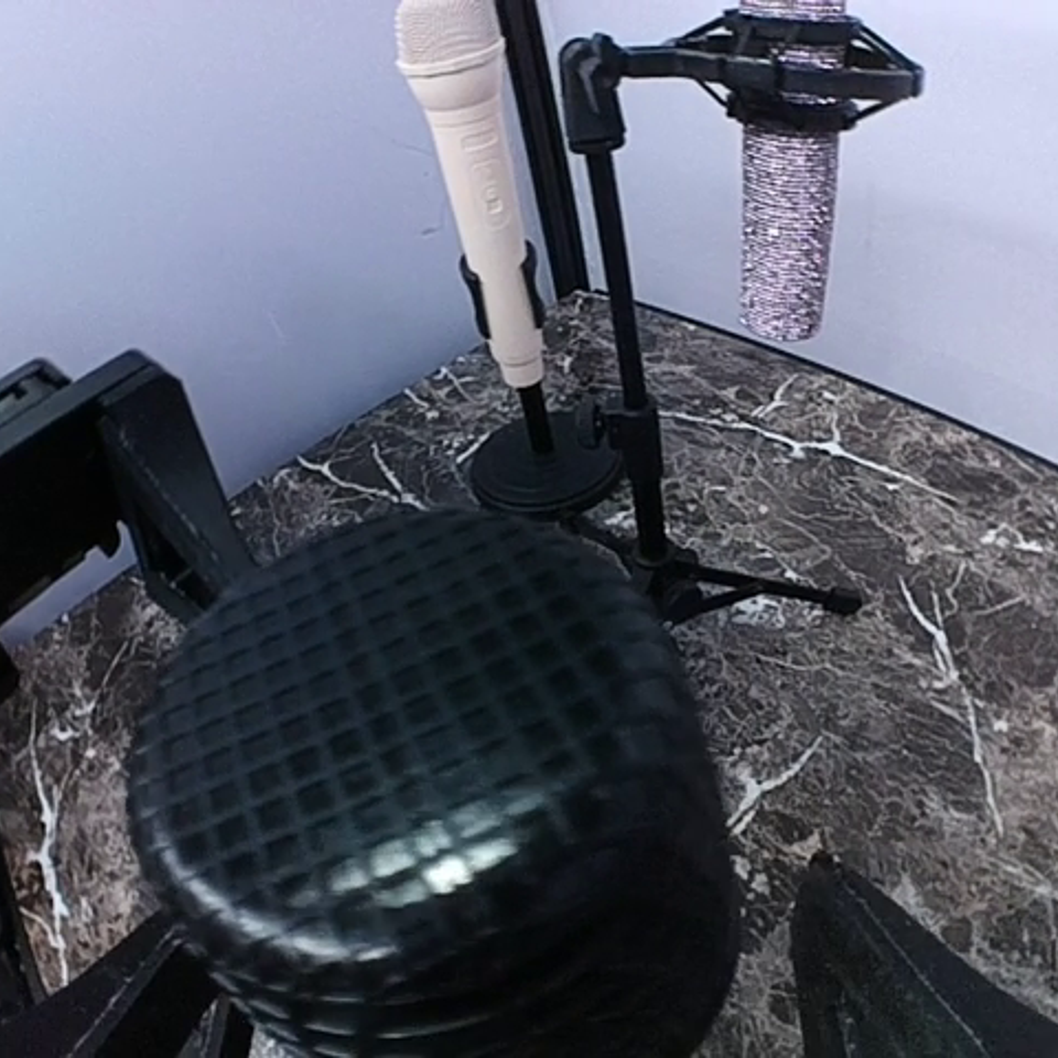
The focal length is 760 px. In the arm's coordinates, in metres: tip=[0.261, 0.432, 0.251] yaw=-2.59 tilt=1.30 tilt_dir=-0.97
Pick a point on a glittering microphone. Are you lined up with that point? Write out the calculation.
Glittering microphone: pixel (787, 164)
Where the gripper would land if lowered straight down: below the picture
Error right in the picture ≈ 0.103 m
Error up in the picture ≈ 0.241 m
Picture right, in the arm's axes = (cos(yaw), sin(yaw)) = (cos(-2.59), sin(-2.59)) = (-0.852, -0.524)
Picture up, in the arm's axes = (-sin(yaw), cos(yaw)) = (0.524, -0.852)
Move = error right × picture right + error up × picture up = 0.103 × (-0.852, -0.524) + 0.241 × (0.524, -0.852) = (0.039, -0.259) m
Target = tip + move = (0.261, 0.432) + (0.039, -0.259) = (0.300, 0.173) m
Distance to move = √(0.039² + (-0.259)²) = 0.262 m
Lined up (within 0.02 m)? 0.262 ≥ 0.02, so no
